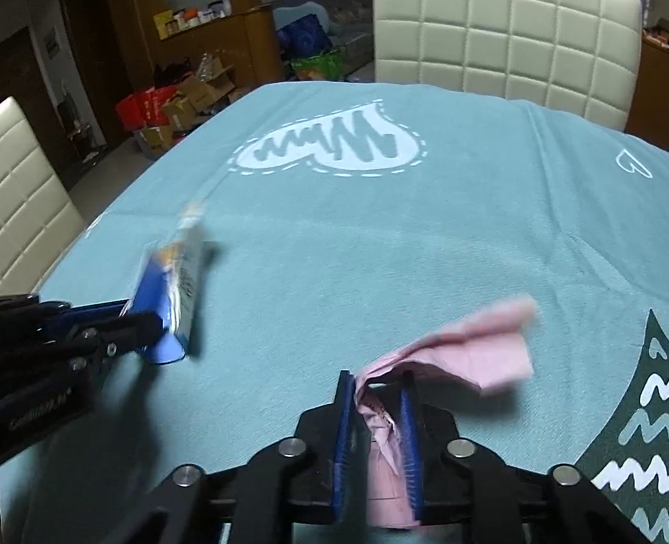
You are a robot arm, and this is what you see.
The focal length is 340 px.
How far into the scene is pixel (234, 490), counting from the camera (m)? 0.068 metres.
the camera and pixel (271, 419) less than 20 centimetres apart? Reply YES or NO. YES.
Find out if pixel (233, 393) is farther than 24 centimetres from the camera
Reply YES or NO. NO.
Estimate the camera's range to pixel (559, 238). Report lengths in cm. 17.3 centimetres.
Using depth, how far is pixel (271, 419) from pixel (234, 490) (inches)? 2.5 inches.
